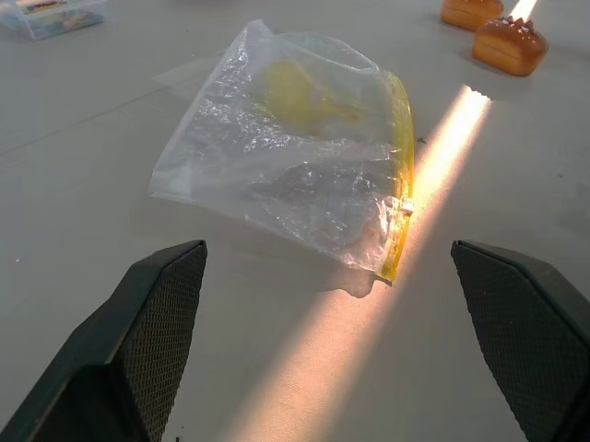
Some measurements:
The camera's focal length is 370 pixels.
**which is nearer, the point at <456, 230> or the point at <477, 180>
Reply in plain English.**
The point at <456, 230> sits closer.

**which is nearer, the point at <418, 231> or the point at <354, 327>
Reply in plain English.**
The point at <354, 327> sits closer.

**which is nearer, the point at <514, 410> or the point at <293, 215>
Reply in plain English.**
The point at <514, 410> sits closer.

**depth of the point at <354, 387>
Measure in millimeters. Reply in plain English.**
149 millimetres from the camera.

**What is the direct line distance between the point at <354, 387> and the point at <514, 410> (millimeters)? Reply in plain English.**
About 82 millimetres apart.

